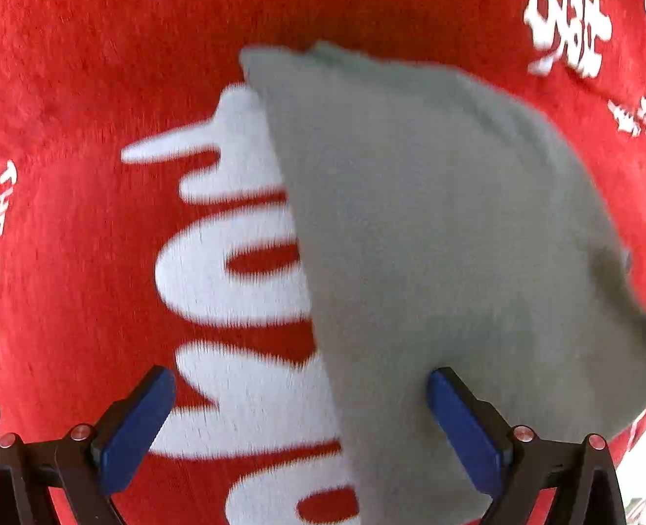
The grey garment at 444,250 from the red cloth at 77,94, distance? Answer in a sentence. Going straight from the grey garment at 444,250 to the red cloth at 77,94 covers 0.262 m.
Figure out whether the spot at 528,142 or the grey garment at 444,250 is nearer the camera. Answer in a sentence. Comparing how far the grey garment at 444,250 and the spot at 528,142 are from the camera, the nearer is the grey garment at 444,250.
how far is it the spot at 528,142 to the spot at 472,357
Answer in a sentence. A straight line from the spot at 528,142 to the spot at 472,357 would be 0.161 m long.
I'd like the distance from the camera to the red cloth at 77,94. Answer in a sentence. Looking through the camera, the red cloth at 77,94 is about 0.139 m away.
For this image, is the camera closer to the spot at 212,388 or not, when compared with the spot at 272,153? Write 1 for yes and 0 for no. 1
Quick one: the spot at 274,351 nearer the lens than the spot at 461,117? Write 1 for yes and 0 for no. 1
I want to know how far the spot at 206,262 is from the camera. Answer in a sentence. The image puts the spot at 206,262 at a depth of 0.153 m.
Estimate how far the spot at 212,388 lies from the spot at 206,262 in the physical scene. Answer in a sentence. The distance of the spot at 206,262 from the spot at 212,388 is about 0.066 m.
